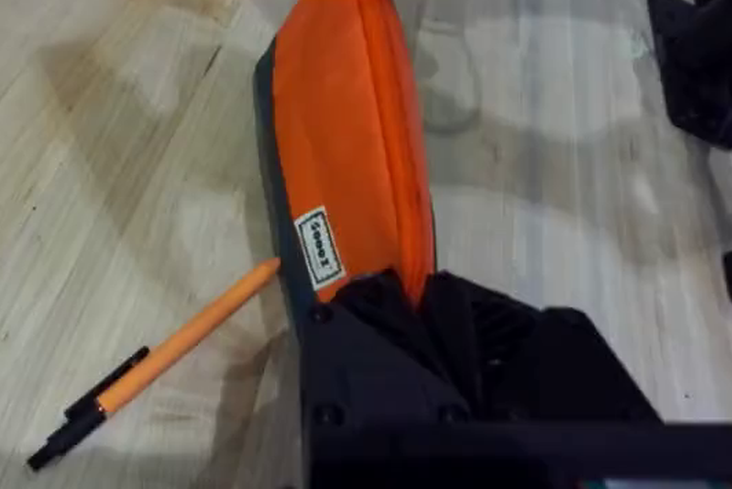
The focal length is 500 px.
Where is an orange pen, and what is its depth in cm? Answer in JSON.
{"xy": [176, 342], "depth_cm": 23.6}
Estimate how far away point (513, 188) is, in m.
0.356
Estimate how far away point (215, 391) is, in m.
0.238
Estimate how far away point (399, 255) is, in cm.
19.4
